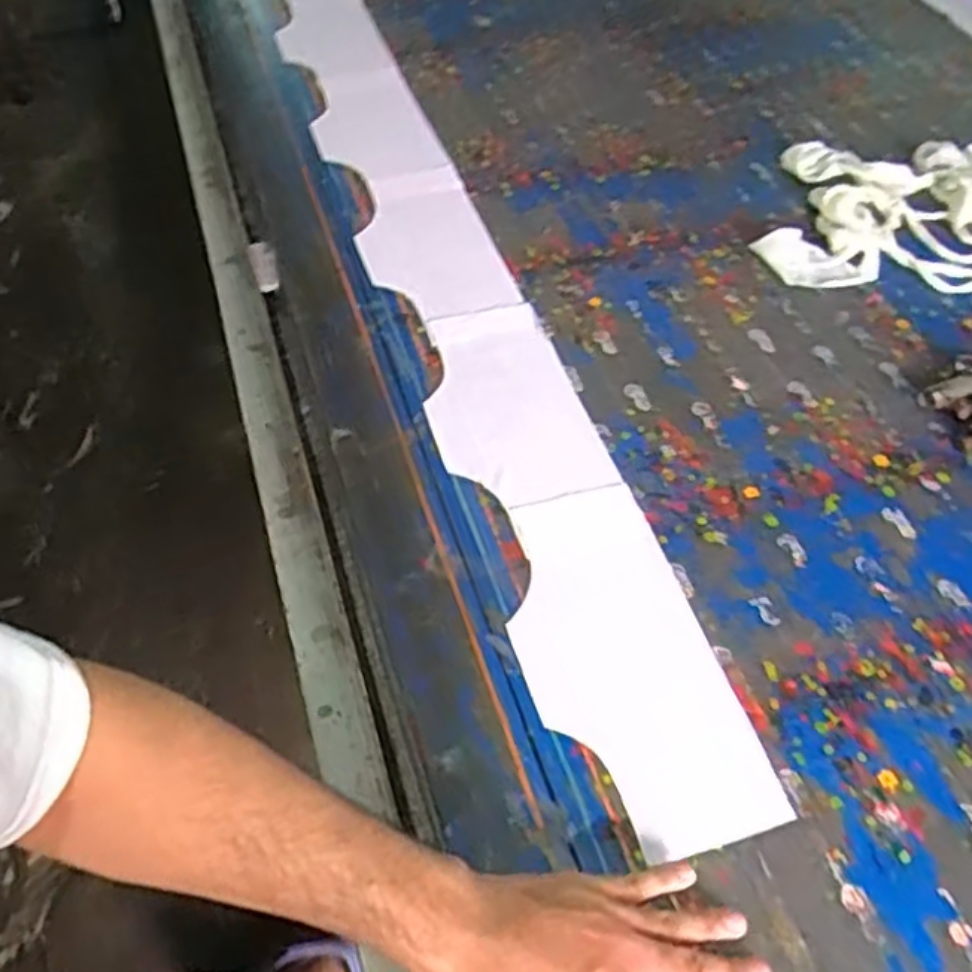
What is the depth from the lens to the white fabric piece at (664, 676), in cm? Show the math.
Opposite edges: (538, 503), (718, 849)
Physical size across the line of sight ~ 28.5 cm
Apparent size = sqrt((718 - 538)**2 + (849 - 503)**2) = 390 px
Focal length ~ 880 px
Distance = focal length * physical size / apparent size = 880 * 28.5 / 390 = 64.3 cm
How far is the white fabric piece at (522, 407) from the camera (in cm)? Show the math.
Opposite edges: (454, 317), (545, 501)
Physical size across the line of sight ~ 18.4 cm
Apparent size = sqrt((545 - 454)**2 + (501 - 317)**2) = 205 px
Distance = focal length * physical size / apparent size = 880 * 18.4 / 205 = 79.0 cm
